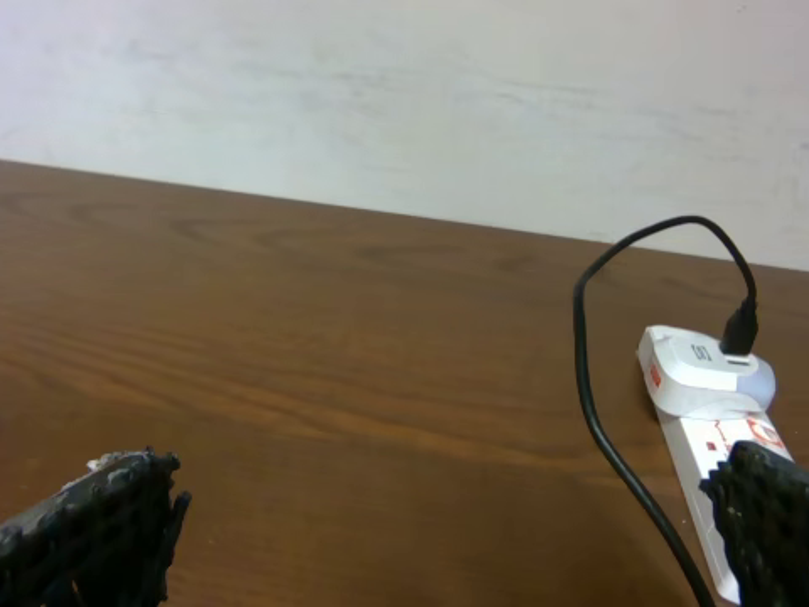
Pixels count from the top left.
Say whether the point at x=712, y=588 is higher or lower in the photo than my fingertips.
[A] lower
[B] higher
A

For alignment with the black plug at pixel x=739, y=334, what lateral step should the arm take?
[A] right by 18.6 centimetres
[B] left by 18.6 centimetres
A

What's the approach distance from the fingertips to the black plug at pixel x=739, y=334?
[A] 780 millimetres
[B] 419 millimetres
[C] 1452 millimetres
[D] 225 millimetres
D

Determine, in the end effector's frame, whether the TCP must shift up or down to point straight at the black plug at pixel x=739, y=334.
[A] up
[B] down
B

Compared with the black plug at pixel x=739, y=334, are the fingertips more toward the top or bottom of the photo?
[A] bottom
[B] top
A

